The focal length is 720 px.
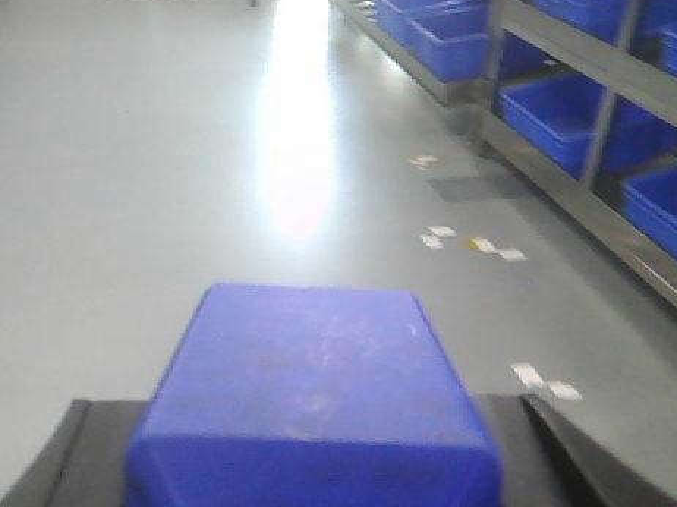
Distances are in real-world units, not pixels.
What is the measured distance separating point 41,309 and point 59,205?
0.53 metres

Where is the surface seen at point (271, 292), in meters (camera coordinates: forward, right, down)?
(0.113, -0.011, 0.006)

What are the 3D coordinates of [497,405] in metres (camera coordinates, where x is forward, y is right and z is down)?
(0.103, 0.022, 0.021)

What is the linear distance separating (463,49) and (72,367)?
180.6cm

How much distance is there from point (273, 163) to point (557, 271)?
3.396 feet

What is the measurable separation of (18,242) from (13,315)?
340 millimetres

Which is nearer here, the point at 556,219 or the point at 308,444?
the point at 308,444

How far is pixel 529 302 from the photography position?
192.1 centimetres

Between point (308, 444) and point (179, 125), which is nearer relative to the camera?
point (308, 444)

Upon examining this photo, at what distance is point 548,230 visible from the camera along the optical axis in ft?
7.42

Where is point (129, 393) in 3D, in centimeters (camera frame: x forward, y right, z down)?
(149.8, -43.8, 29.4)

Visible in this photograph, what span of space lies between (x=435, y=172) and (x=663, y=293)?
946 mm

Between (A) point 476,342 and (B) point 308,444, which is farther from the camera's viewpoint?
(A) point 476,342

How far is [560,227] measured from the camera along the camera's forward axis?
2.27 meters

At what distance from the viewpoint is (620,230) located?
197.4 cm

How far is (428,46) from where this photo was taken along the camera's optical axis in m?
2.73

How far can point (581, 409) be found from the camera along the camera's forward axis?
5.224 ft

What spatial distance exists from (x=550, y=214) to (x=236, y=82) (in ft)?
5.14

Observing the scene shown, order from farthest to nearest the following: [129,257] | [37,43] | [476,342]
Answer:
[37,43] > [129,257] > [476,342]

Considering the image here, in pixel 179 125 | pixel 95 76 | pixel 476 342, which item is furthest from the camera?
pixel 95 76

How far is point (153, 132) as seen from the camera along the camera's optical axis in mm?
2673

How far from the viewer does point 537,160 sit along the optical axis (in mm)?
2318

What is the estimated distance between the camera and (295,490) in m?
0.07
